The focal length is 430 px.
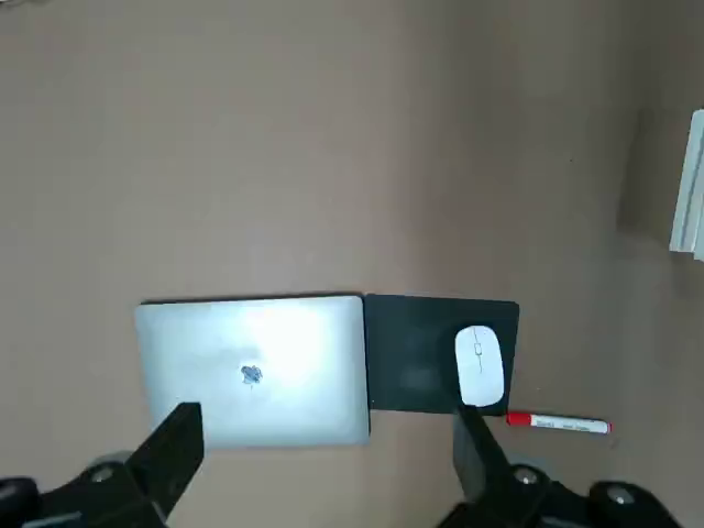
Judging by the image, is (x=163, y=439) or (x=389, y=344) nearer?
(x=163, y=439)

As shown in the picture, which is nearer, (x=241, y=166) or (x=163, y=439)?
(x=163, y=439)

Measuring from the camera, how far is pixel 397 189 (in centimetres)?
54.1

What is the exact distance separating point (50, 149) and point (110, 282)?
18.5 centimetres

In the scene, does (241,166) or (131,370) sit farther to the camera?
(131,370)

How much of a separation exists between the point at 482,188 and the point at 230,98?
33.4 centimetres

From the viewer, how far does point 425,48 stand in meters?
0.512

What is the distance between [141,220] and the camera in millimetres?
555

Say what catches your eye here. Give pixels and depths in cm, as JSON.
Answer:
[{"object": "laptop", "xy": [254, 369], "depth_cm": 57.4}]

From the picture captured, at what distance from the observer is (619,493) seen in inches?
3.48

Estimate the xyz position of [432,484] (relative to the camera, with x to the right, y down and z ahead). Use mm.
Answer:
(113, 307, 608)

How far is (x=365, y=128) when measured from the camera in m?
0.529

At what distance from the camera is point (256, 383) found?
57.8cm

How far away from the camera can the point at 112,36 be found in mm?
518

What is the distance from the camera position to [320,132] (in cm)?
53.1

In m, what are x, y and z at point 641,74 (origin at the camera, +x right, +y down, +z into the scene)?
(0.348, -0.237, 0.511)

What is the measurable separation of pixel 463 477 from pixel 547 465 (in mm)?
572

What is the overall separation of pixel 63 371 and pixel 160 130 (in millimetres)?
362
